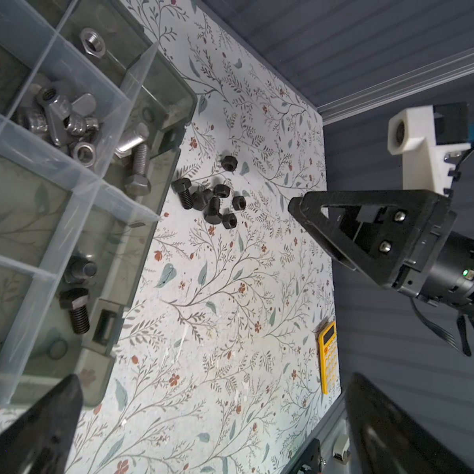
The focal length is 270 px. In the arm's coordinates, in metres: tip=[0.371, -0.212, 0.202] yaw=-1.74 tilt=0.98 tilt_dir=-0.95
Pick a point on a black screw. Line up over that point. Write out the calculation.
Black screw: pixel (179, 185)
Spot straight below the gripper: (44, 331)
Gap right in the image ≈ 0.122 m
Gap up in the image ≈ 0.144 m
Image right, in the arm's axes = (cos(yaw), sin(yaw)) = (cos(-1.74), sin(-1.74)) = (-0.168, -0.986)
Image up, in the arm's axes = (-sin(yaw), cos(yaw)) = (0.986, -0.168)
Move = gap right × image right + gap up × image up = 0.122 × (-0.168, -0.986) + 0.144 × (0.986, -0.168) = (0.121, -0.144) m
New position = tip + move = (0.371, -0.212) + (0.121, -0.144) = (0.492, -0.356) m
Distance to move = √(0.121² + (-0.144)²) = 0.188 m
Lined up already (within 0.02 m)? 0.188 ≥ 0.02, so no
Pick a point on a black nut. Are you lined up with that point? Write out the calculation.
Black nut: pixel (230, 163)
Spot straight below the gripper: (44, 331)
Gap right in the image ≈ 0.217 m
Gap up in the image ≈ 0.199 m
Image right, in the arm's axes = (cos(yaw), sin(yaw)) = (cos(-1.74), sin(-1.74)) = (-0.168, -0.986)
Image up, in the arm's axes = (-sin(yaw), cos(yaw)) = (0.986, -0.168)
Move = gap right × image right + gap up × image up = 0.217 × (-0.168, -0.986) + 0.199 × (0.986, -0.168) = (0.160, -0.247) m
New position = tip + move = (0.371, -0.212) + (0.160, -0.247) = (0.531, -0.459) m
Distance to move = √(0.160² + (-0.247)²) = 0.294 m
Lined up (within 0.02 m)? 0.294 ≥ 0.02, so no
